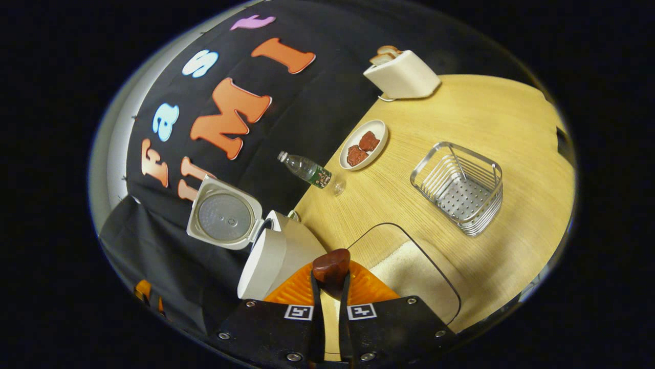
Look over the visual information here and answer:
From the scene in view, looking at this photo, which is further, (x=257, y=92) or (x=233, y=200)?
(x=257, y=92)

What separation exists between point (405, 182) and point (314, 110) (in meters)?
0.545

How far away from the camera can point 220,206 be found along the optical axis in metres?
0.428

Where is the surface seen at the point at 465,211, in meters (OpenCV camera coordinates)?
(0.196, 0.038, 0.174)

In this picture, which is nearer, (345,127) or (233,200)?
(233,200)

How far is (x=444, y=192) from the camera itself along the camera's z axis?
22.1 centimetres

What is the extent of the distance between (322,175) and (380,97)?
0.518m

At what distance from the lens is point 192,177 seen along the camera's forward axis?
2.185 ft

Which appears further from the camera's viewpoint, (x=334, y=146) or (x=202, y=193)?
(x=334, y=146)

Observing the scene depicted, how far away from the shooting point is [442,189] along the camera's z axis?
0.227 metres

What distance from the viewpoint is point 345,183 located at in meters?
0.514

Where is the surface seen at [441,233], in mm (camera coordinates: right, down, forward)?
(170, 77, 198)

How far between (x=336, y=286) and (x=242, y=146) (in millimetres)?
751

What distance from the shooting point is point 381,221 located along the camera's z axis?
32.0cm

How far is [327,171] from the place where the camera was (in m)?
0.461

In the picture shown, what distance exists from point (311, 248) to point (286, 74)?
2.442 feet

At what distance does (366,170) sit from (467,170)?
0.289 metres

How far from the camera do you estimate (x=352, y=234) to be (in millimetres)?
371

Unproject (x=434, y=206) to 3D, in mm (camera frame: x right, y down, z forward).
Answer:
(174, 34, 233)

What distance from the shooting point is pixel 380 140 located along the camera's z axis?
1.506 ft

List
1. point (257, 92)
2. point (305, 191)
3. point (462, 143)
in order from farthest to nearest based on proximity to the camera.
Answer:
point (305, 191) > point (257, 92) > point (462, 143)

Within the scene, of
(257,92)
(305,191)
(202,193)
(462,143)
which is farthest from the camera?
(305,191)

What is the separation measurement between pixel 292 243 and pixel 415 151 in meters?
0.342
